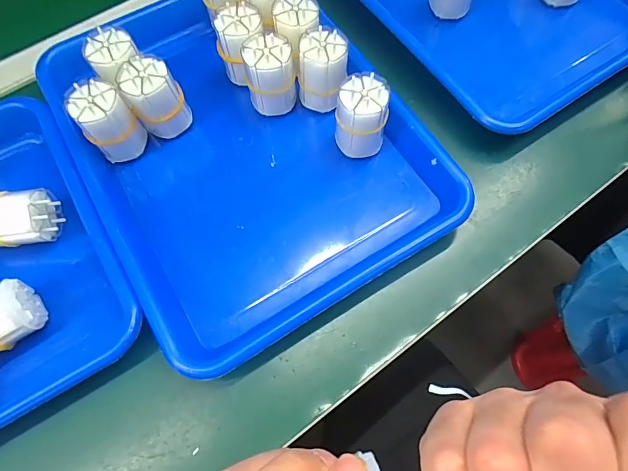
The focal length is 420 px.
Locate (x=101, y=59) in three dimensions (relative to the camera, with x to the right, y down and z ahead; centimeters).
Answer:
(-16.3, -13.6, 32.8)

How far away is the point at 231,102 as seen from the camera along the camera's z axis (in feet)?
1.314

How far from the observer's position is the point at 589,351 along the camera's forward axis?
0.624 m

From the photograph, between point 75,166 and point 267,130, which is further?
point 267,130

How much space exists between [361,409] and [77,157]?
0.396m

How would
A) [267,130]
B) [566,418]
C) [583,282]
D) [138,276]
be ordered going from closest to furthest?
[566,418] → [138,276] → [267,130] → [583,282]

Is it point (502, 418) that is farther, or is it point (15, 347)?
point (15, 347)

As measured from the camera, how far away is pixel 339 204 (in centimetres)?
35.9

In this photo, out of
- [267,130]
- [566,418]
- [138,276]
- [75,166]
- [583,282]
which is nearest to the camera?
[566,418]

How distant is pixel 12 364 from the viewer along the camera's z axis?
301 mm

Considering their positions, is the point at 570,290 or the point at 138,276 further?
the point at 570,290

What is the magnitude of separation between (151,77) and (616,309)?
2.114 feet

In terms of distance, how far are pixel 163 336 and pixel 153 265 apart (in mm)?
57

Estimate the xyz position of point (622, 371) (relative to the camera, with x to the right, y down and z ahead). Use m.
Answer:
(0.445, 0.196, 0.581)

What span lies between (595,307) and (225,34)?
24.16 inches

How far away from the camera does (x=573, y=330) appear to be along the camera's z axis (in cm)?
64.3

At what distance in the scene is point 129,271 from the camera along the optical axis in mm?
297

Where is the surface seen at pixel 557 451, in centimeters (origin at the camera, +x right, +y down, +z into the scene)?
(6.8, 6.0, 11.3)

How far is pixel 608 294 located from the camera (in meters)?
0.568

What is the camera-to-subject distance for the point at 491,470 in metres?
0.119

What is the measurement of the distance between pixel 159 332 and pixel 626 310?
59.7 centimetres

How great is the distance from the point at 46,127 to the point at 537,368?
1007mm

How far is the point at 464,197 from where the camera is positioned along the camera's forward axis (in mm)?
305
